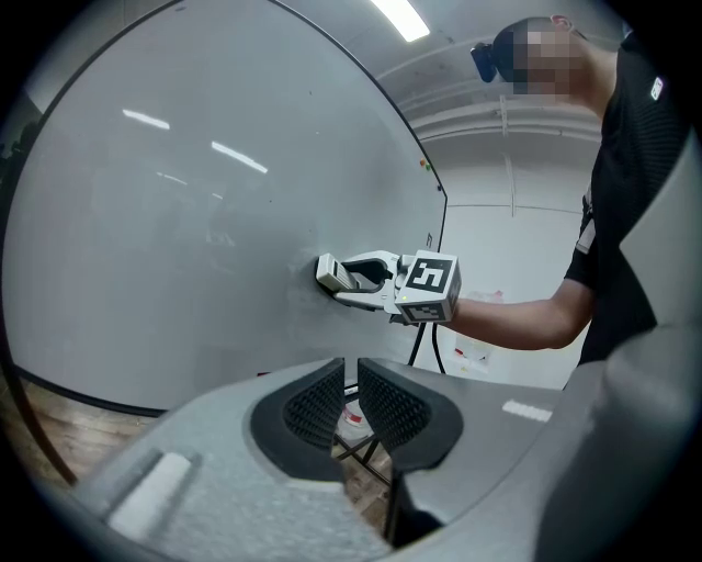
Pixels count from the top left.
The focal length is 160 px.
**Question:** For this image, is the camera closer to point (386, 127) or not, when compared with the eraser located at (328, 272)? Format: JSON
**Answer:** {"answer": false}

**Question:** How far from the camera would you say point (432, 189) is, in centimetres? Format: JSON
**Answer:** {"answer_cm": 64.5}

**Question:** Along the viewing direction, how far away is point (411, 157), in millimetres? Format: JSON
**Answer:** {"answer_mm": 496}

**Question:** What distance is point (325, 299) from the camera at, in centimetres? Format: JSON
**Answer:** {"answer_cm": 33.2}

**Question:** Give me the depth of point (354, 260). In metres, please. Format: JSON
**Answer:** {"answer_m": 0.311}

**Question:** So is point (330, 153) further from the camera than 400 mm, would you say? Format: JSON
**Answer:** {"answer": false}

